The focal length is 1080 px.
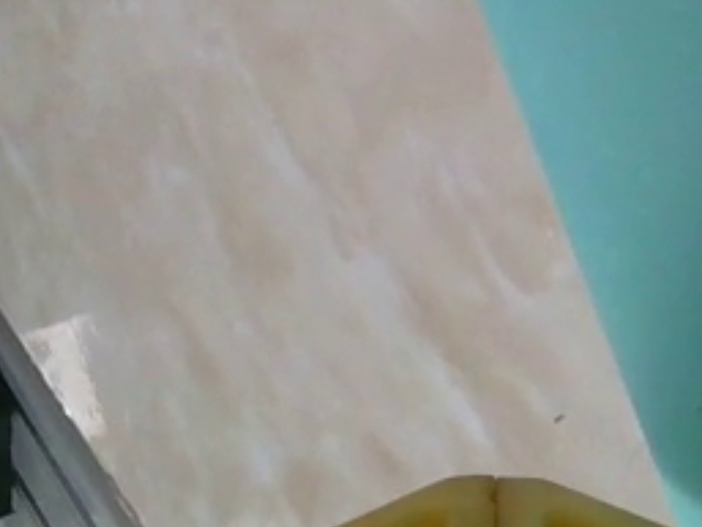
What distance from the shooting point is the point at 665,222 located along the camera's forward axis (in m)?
0.11

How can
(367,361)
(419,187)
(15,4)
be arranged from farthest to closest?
(15,4), (367,361), (419,187)

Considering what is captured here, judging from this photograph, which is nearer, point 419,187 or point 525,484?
point 525,484

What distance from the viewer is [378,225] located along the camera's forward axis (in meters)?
0.15

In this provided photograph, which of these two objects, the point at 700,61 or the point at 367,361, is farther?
the point at 367,361

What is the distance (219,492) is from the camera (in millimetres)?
220

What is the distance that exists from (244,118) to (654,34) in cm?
8.5

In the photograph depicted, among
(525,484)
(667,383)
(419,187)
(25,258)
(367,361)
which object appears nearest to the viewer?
(525,484)

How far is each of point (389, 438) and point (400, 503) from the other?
7.7 cm

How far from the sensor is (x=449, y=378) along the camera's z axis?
0.483 feet

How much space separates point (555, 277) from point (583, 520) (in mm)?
46

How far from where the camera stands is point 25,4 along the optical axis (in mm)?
237

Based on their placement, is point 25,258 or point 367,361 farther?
point 25,258

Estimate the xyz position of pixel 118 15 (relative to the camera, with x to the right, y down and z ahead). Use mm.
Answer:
(-42, -46, 200)

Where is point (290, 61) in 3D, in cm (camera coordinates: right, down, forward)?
(-0.9, -3.0, 15.7)

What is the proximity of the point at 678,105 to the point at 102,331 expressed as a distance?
0.17 m

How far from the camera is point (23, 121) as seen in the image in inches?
10.10

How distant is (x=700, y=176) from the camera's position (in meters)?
0.10

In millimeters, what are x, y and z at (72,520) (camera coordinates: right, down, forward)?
(-73, 67, 306)

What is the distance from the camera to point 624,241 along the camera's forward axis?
114mm

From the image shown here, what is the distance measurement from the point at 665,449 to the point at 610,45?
0.04 metres

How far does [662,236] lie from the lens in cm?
10.9

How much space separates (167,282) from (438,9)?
10.3cm
